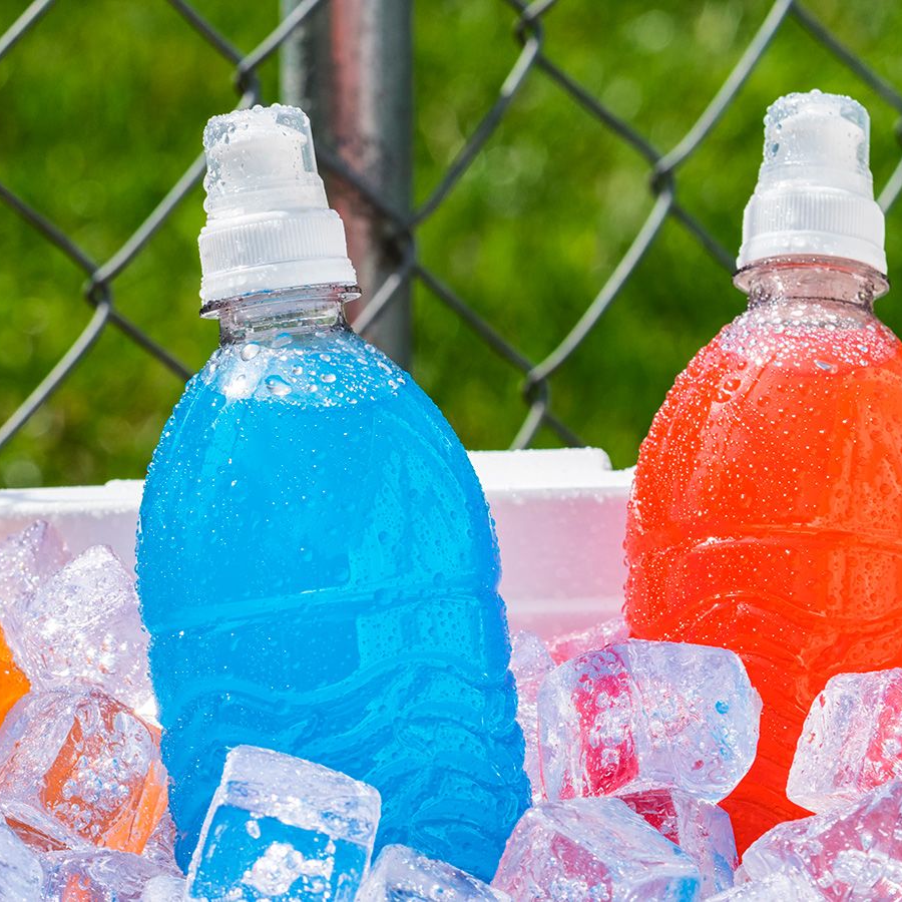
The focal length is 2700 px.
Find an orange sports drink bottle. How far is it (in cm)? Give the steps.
Position in the image: (805, 464)
Edge pixels: (785, 817), (817, 92)
Size in the image = √((817 − 785)² + (817 − 92)²) = 726 px
Real size ≈ 14.9 cm
Depth = focal length × real size / size in the image = 2700 × 14.9 / 726 = 55.4 cm
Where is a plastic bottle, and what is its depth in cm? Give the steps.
Position in the image: (324, 536)
Edge pixels: (228, 119), (394, 838)
Size in the image = √((394 − 228)² + (838 − 119)²) = 738 px
Real size ≈ 14.3 cm
Depth = focal length × real size / size in the image = 2700 × 14.3 / 738 = 52.3 cm
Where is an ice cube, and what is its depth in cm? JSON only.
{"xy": [901, 737], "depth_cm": 52.6}
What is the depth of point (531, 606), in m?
0.634
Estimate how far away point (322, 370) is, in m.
0.525
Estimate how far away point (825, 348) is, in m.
0.554
